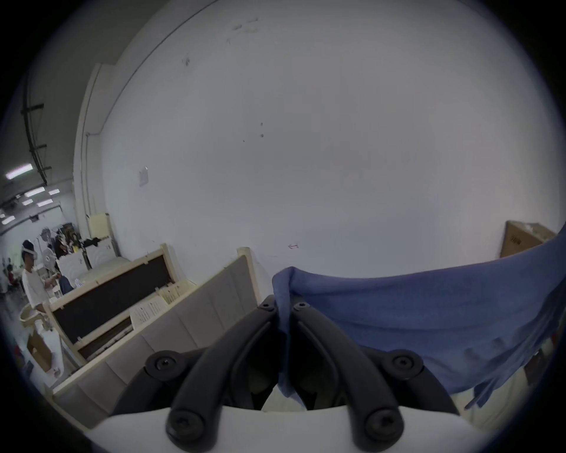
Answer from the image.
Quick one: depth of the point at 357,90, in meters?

0.50 m

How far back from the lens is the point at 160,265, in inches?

44 in

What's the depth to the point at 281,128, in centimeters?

67 cm

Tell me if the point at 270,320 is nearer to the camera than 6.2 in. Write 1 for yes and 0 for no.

1

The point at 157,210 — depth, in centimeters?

117 cm

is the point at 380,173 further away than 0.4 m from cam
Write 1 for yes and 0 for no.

1

